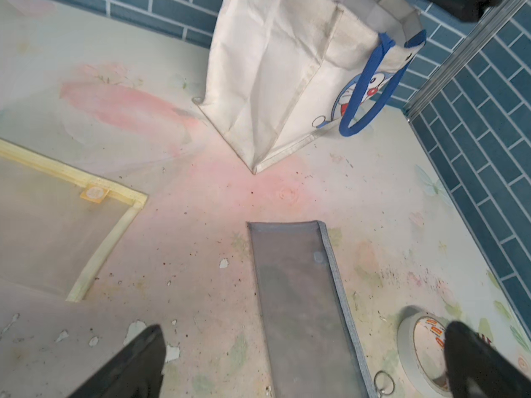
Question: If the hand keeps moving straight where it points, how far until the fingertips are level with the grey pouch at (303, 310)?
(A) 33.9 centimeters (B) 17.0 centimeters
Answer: B

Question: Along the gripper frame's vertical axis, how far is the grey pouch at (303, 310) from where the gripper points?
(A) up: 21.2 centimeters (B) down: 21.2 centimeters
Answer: B

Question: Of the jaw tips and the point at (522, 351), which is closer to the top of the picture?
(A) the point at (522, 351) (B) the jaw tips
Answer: B

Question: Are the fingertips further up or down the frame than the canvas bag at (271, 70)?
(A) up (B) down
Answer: B

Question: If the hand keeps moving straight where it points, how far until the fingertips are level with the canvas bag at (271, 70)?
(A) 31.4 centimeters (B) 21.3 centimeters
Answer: A

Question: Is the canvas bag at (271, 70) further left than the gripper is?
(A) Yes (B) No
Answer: A

